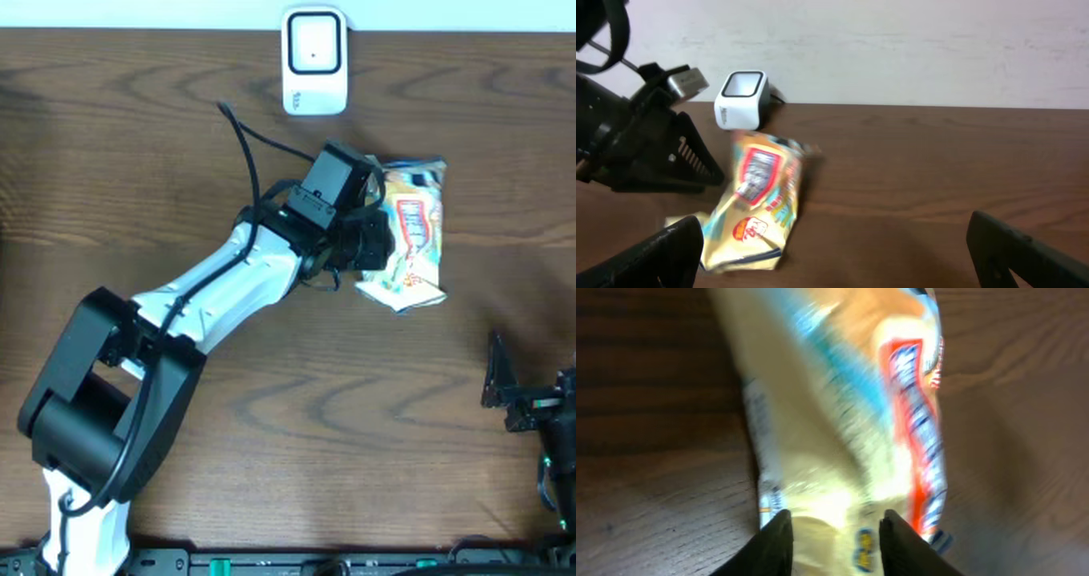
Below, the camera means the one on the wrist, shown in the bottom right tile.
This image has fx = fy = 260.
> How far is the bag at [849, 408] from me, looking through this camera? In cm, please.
10.1 cm
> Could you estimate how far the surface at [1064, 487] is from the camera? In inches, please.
13.6 in
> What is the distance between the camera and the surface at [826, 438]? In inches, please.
4.2 in
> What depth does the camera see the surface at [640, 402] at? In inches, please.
4.4 in
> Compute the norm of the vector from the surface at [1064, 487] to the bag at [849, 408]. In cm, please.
39.9 cm
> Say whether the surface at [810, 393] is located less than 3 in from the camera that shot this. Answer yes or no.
no
